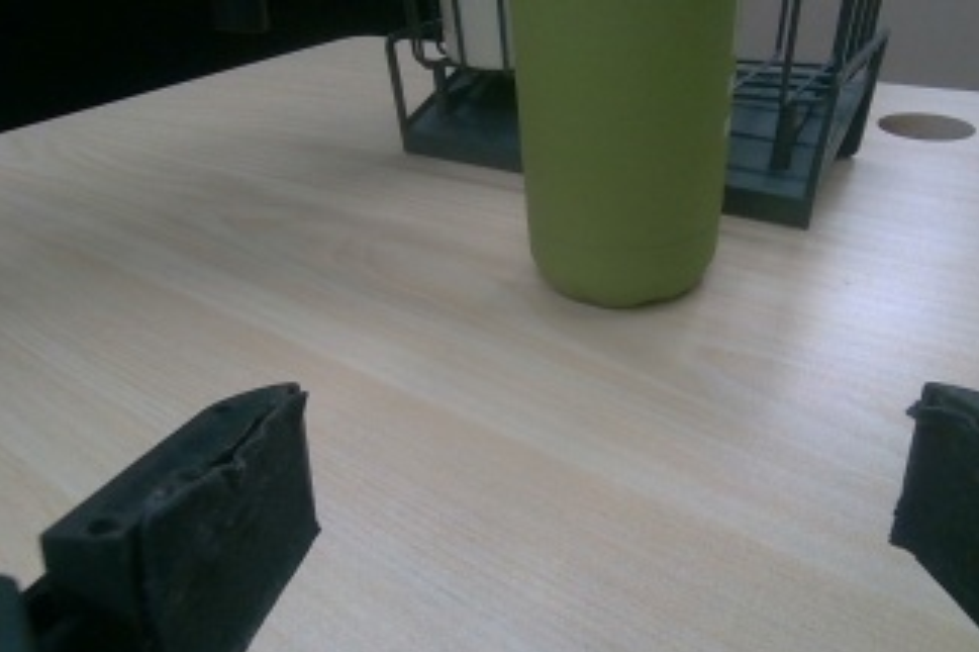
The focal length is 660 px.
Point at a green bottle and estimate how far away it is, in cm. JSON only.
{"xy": [625, 62], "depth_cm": 19.1}
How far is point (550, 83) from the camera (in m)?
0.202
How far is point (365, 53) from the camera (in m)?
0.602
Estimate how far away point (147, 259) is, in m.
0.288
